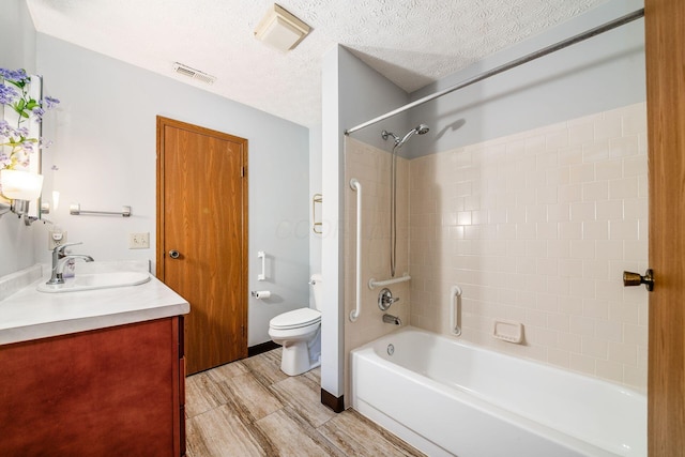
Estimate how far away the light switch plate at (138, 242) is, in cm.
186.1
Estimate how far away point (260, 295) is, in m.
2.40
